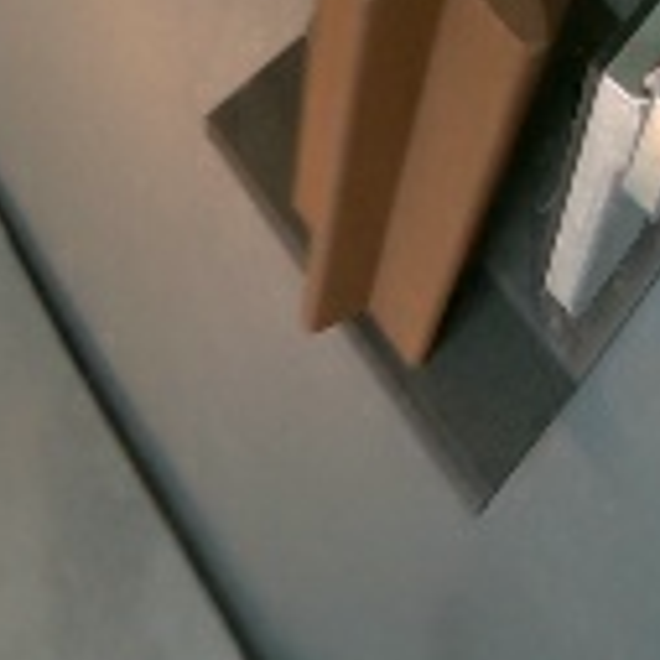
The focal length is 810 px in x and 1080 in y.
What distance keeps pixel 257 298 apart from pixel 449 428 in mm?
97

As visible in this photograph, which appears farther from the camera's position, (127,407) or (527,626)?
(127,407)

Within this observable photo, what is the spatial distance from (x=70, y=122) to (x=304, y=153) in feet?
0.514

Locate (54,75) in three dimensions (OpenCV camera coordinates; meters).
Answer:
(-0.116, -0.081, 0.337)

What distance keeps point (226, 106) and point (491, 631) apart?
0.149 metres

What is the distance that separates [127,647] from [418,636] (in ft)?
0.360

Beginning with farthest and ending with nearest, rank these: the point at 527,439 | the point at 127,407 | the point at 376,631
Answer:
1. the point at 127,407
2. the point at 376,631
3. the point at 527,439

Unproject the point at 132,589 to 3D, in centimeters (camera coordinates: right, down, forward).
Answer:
(-7.4, 7.3, 31.8)

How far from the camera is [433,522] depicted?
0.884 feet

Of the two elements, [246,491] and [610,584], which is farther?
[246,491]

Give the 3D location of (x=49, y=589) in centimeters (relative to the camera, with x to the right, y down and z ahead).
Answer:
(-10.6, 7.3, 31.8)

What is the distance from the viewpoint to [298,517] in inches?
11.81

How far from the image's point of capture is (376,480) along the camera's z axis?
0.279 metres

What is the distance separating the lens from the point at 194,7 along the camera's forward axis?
0.955 feet

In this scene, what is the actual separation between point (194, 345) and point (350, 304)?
4.35 inches

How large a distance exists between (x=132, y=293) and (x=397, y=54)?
0.668 ft

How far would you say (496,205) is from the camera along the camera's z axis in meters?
0.233

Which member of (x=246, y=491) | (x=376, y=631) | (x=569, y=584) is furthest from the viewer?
(x=246, y=491)

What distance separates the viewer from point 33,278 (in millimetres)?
362

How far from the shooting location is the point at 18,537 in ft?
1.060

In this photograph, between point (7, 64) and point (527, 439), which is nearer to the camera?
point (527, 439)

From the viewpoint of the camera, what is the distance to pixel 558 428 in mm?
241

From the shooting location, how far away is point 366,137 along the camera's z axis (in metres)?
0.167
